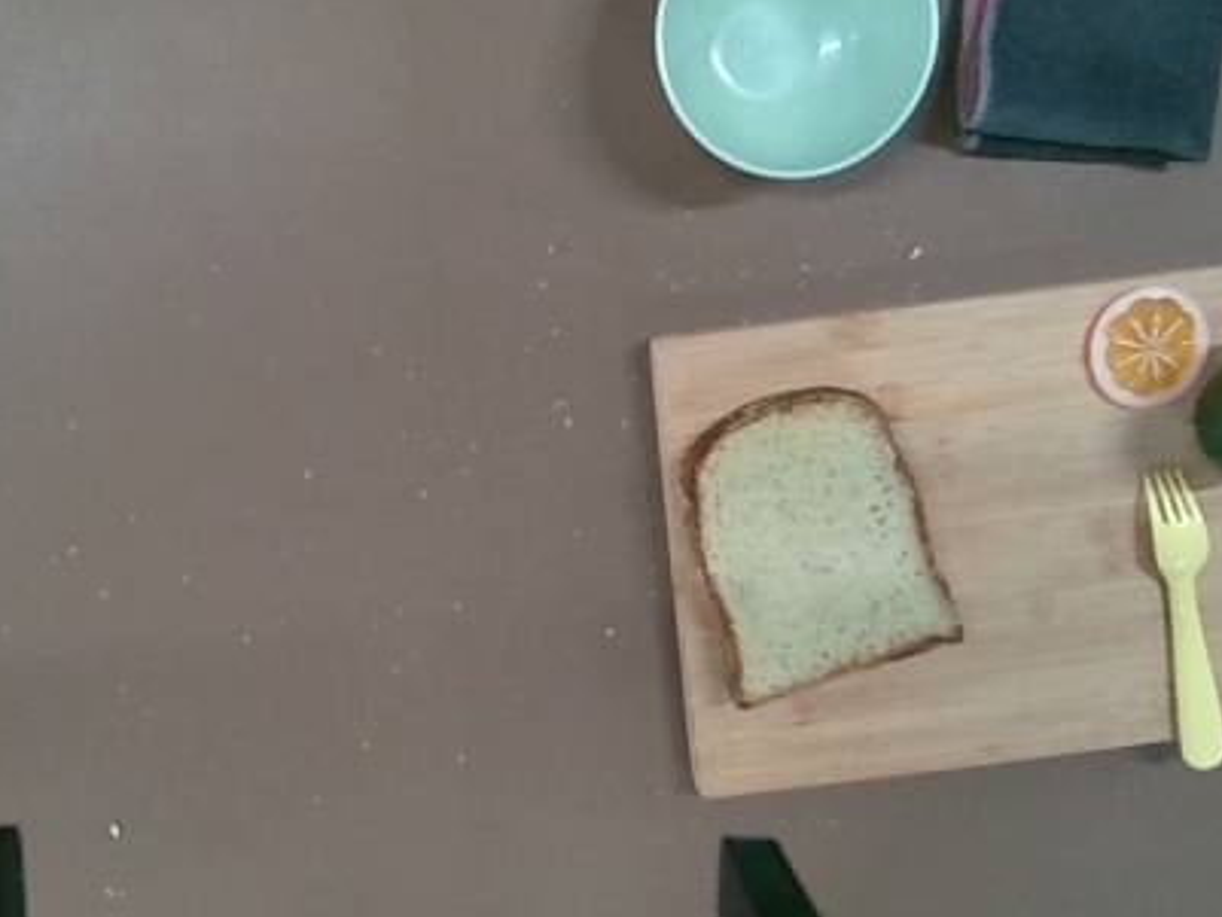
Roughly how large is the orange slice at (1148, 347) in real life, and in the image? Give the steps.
True size ≈ 5.6 cm
Edges: (1148, 287), (1148, 406)
Apparent size = 406 − 287 = 119 px
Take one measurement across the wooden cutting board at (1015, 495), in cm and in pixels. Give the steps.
True size ≈ 23.4 cm
Edges: (995, 298), (1042, 752)
Apparent size = √((1042 − 995)² + (752 − 298)²) = 456 px
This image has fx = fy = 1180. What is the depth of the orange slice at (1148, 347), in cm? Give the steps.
Distance from the camera = focal length × true size ÷ apparent size = 1180 × 5.6 ÷ 119 = 55.5 cm
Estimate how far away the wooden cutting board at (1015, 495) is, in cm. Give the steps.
Distance from the camera = focal length × true size ÷ apparent size = 1180 × 23.4 ÷ 456 = 60.6 cm
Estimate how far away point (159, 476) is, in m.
0.59
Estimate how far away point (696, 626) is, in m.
0.59
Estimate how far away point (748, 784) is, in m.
0.60
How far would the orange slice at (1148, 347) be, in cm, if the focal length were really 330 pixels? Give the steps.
Distance from the camera = focal length × true size ÷ apparent size = 330 × 5.6 ÷ 119 = 15.5 cm
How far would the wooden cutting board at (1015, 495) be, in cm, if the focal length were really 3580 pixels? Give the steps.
Distance from the camera = focal length × true size ÷ apparent size = 3580 × 23.4 ÷ 456 = 183.7 cm
